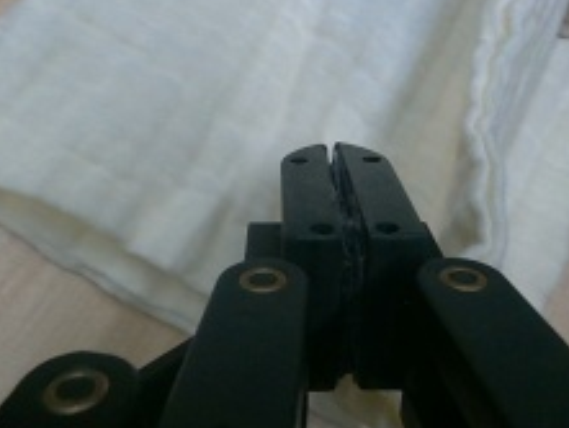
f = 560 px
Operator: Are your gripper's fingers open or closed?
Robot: Closed, or very nearly
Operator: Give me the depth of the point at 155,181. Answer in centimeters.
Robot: 12.3cm
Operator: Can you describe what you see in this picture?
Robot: A black gripper is in front of a pale, off-white cloth lying on a light wood-coloured surface.
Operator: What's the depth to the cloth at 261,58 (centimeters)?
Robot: 13.6cm
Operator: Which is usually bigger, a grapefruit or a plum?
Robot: A grapefruit
